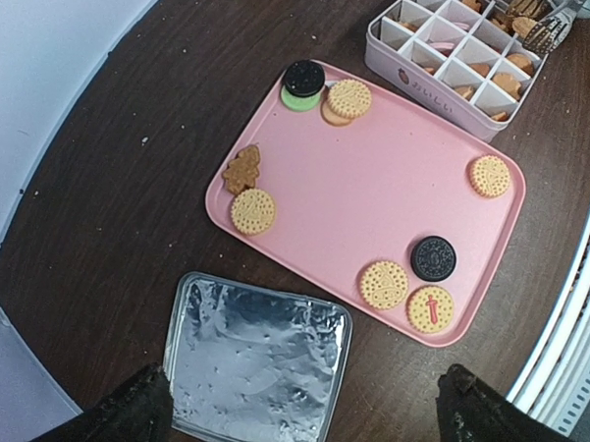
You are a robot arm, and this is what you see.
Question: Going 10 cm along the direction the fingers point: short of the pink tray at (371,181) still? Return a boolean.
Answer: True

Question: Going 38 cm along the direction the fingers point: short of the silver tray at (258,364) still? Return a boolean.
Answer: False

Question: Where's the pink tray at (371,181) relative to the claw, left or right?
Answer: Right.

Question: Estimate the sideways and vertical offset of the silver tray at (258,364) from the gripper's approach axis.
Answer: Left 4.7 cm, down 18.4 cm.

